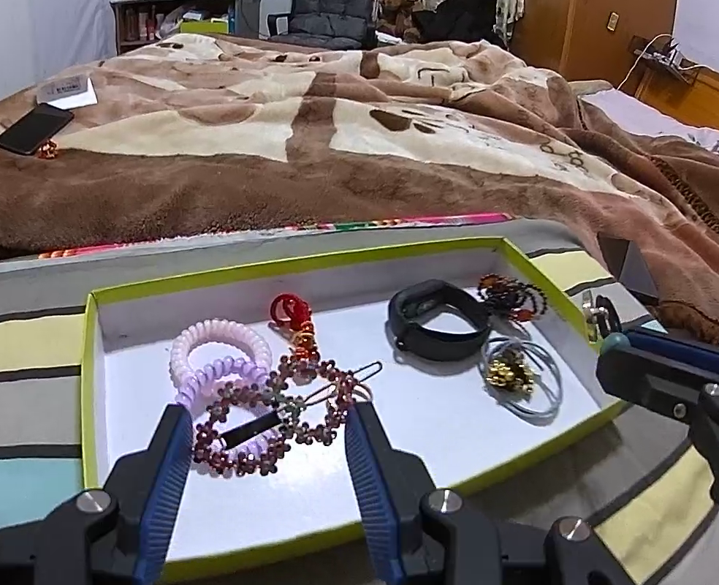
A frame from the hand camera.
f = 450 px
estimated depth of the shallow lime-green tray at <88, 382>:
0.167 m.
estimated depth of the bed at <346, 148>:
0.678 m.
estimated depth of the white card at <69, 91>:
0.662 m.
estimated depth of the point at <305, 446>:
0.195 m.
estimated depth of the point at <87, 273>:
0.263 m.
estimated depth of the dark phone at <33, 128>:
0.562 m.
